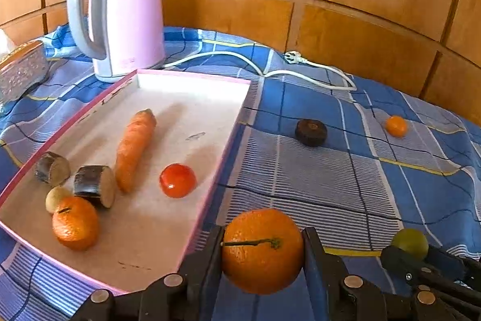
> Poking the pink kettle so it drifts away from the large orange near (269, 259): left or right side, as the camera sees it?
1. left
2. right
2
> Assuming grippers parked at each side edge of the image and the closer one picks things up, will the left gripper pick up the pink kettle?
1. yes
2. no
1
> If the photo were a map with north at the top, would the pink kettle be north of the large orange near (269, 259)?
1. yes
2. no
1
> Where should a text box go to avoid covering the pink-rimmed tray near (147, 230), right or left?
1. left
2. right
2
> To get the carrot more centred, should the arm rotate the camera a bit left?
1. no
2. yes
2
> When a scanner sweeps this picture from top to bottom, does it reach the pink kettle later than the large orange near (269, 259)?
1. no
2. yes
1
